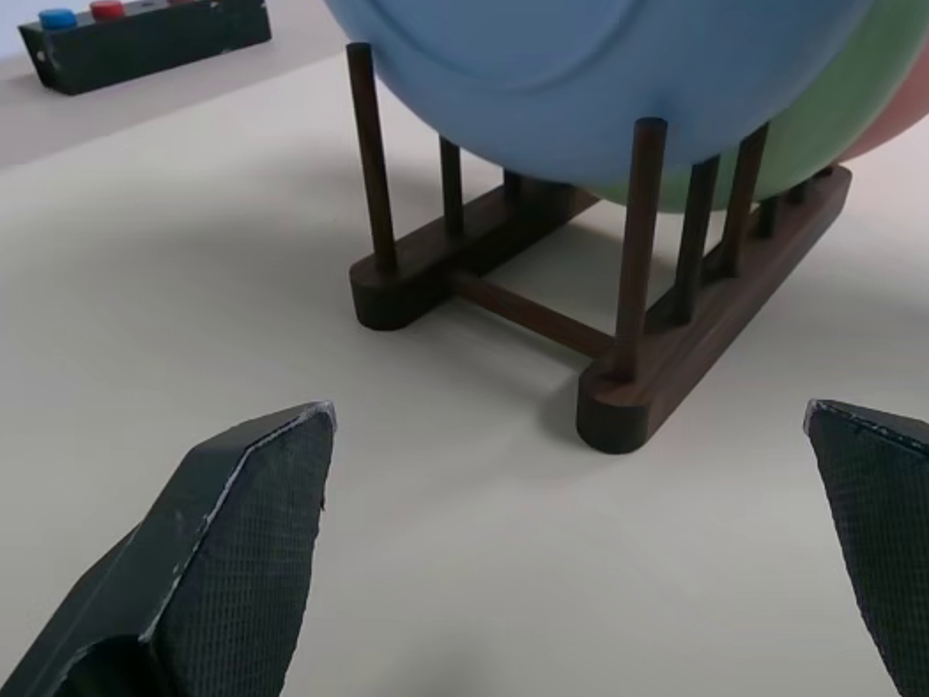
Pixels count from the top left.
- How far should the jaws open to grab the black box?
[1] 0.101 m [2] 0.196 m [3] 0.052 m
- 3
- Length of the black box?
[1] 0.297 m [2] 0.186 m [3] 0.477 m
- 2
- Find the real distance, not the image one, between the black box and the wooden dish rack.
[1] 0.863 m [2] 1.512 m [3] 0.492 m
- 3
